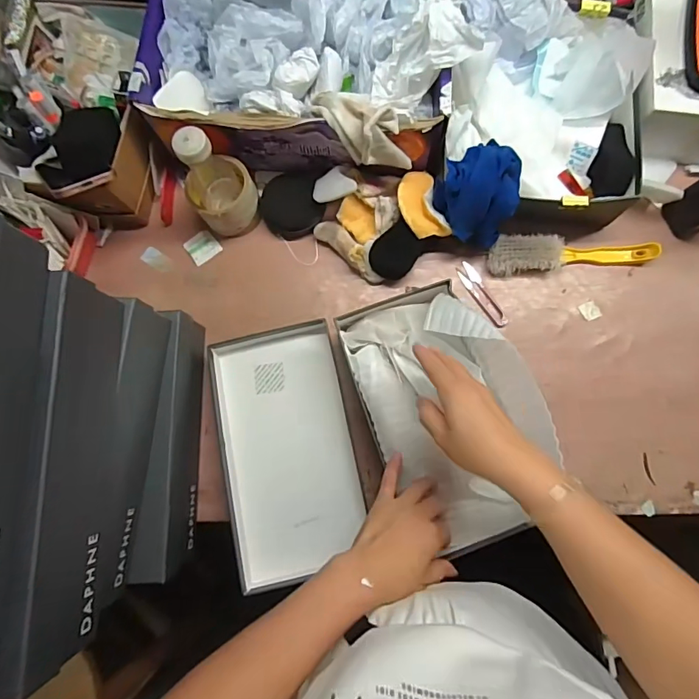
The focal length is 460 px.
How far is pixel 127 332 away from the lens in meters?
0.474

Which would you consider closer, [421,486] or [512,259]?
[421,486]

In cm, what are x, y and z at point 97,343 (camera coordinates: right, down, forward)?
(-22.7, -0.9, 42.6)

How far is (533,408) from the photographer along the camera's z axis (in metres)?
0.465

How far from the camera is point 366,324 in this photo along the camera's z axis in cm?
57.9

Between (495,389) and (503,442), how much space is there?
5.64 inches

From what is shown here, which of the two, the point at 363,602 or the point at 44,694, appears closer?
the point at 363,602

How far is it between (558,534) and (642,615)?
0.221ft

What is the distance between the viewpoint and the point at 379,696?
30.3cm

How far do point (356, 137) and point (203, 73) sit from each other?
28.8 cm

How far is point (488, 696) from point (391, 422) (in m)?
0.279

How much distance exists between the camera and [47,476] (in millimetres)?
362

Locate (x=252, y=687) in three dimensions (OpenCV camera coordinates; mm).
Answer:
(-69, 240, 361)

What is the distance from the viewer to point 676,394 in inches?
24.28

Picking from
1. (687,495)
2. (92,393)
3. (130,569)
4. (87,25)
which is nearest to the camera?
(92,393)

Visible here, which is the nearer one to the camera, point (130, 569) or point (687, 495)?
point (130, 569)

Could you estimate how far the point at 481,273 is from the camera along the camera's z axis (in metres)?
0.657

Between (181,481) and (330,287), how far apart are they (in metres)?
0.318

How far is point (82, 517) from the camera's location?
1.329 ft

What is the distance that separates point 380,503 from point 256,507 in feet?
0.780

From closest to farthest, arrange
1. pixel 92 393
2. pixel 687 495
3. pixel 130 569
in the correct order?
pixel 92 393, pixel 130 569, pixel 687 495

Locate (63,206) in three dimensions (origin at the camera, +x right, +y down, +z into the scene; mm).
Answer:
(-392, -201, 628)

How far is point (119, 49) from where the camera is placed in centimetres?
67.1
